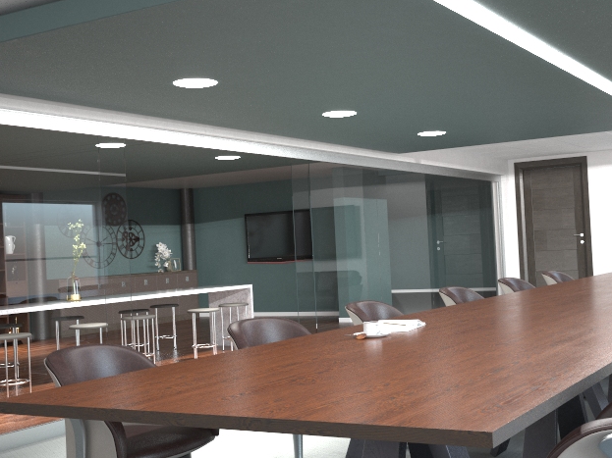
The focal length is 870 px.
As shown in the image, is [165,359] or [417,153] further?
[417,153]

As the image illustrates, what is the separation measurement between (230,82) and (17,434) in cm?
238

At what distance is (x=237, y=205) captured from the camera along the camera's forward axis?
48.6 feet

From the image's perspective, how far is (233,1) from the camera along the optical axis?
11.2 ft

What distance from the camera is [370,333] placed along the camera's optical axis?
3327 mm

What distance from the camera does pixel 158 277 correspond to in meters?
14.2

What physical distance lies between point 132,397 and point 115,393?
0.10 meters

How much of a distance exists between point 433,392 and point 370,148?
6.74 metres

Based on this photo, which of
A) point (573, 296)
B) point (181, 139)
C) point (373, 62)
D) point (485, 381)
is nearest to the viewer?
point (485, 381)

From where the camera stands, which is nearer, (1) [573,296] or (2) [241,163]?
(1) [573,296]

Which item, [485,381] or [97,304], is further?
[97,304]

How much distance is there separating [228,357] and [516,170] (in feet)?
32.1

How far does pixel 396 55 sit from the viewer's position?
446cm

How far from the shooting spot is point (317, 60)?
14.8ft

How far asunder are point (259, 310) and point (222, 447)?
32.1 ft

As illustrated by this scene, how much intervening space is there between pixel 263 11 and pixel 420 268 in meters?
6.57

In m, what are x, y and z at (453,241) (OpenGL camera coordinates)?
(1.82, -0.16, -10.64)

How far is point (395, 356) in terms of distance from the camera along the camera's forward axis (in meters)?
2.72

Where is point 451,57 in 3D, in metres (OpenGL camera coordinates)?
(0.77, 0.91, -4.55)

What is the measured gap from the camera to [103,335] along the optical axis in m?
5.79

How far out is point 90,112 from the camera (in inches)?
224

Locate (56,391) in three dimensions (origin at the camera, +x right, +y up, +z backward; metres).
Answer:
(-0.67, -0.44, -2.40)

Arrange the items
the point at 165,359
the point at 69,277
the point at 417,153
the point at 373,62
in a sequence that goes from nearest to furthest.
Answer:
the point at 373,62, the point at 69,277, the point at 165,359, the point at 417,153
